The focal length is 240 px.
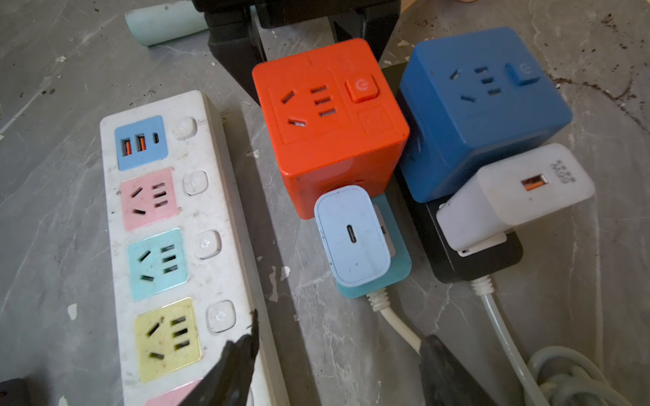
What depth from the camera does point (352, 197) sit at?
0.12 meters

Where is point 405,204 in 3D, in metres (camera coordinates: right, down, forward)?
(0.064, 0.002, 0.192)

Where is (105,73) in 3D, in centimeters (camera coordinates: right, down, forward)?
(-20.5, -11.2, 23.8)

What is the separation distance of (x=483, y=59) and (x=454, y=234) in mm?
84

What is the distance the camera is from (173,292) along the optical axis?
0.15m

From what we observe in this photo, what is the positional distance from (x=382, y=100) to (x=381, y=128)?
0.048 feet

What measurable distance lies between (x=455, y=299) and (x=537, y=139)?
0.11m

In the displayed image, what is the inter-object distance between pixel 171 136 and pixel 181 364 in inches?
5.45

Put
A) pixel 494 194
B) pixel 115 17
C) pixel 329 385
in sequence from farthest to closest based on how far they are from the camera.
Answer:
pixel 115 17 → pixel 329 385 → pixel 494 194

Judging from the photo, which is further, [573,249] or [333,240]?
[573,249]

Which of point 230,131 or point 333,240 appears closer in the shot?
point 333,240

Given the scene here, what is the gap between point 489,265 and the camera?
0.484ft

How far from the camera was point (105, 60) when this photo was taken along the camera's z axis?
0.797ft

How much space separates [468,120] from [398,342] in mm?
135

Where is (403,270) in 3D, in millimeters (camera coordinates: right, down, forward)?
(47, 37, 144)

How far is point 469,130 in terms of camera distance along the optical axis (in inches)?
4.12

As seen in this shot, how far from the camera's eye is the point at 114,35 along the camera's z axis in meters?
0.25

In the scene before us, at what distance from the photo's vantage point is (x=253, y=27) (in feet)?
0.43

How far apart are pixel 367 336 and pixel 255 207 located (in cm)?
12.1

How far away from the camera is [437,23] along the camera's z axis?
0.25m

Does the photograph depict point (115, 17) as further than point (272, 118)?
Yes

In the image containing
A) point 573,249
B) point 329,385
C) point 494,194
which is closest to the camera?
point 494,194

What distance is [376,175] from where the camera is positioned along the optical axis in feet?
0.41
